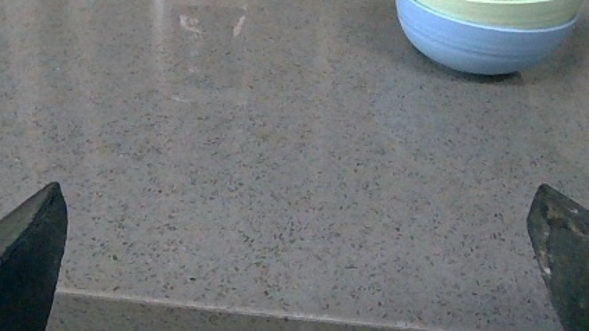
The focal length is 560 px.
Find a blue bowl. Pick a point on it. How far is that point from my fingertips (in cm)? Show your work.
Where the fingertips would meet: pixel (289, 204), depth ≈ 10.2 cm
Blue bowl: pixel (461, 45), depth ≈ 39.2 cm
Forward = object depth - fingertip depth = 39.2 - 10.2 = 29.0 cm
Right of the fingertips ≈ 14.7 cm
Down from the fingertips ≈ -5.1 cm
Distance = √(forward² + right² + down²) = √(29.0² + 14.7² + (-5.1)²) = 32.9 cm
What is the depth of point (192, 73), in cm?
41.7
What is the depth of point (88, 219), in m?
0.289
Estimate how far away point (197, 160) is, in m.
0.331
